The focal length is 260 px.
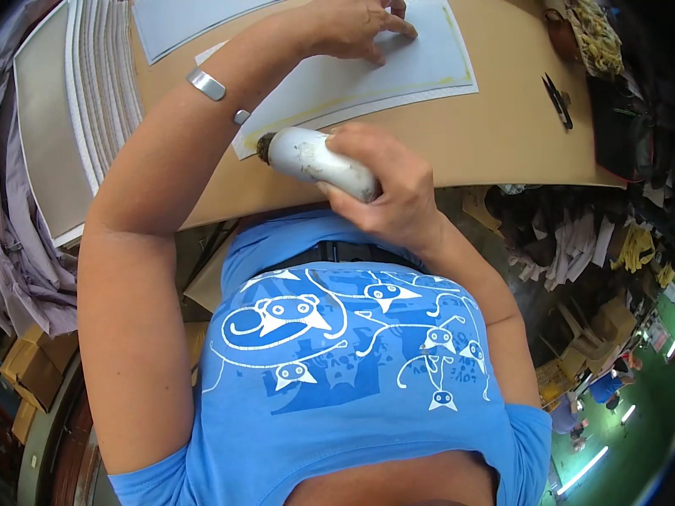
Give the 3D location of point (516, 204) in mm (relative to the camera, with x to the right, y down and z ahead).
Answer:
(612, -170, 713)

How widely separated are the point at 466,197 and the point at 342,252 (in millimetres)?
1056

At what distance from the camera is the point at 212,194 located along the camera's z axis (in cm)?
26.2

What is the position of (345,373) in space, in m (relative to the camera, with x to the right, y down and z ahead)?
(0.006, 0.074, 0.147)

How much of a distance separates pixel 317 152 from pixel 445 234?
12.8 centimetres

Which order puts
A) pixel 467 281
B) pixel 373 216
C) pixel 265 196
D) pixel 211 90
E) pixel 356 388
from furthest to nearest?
1. pixel 265 196
2. pixel 467 281
3. pixel 373 216
4. pixel 356 388
5. pixel 211 90

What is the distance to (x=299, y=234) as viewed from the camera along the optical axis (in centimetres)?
26.5

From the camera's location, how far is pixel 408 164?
0.509ft

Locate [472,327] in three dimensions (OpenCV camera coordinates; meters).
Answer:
(0.108, 0.057, 0.179)

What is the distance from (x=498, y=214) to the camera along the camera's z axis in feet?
2.552

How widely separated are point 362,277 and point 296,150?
0.354ft

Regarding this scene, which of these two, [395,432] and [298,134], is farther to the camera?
[298,134]

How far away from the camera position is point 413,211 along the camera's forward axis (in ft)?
0.563

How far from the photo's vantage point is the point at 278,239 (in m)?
0.275

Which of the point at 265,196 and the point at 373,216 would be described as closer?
the point at 373,216

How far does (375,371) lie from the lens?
0.151 m

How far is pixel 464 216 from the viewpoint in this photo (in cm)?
112.8

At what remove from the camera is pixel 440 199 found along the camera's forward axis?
1.021 m

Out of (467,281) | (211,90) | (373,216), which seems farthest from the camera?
(467,281)

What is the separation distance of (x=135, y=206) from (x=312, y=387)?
150 mm

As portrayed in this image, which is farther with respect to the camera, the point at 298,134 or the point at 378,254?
the point at 378,254

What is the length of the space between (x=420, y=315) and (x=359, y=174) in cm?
10.6

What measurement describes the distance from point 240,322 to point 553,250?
38.01 inches
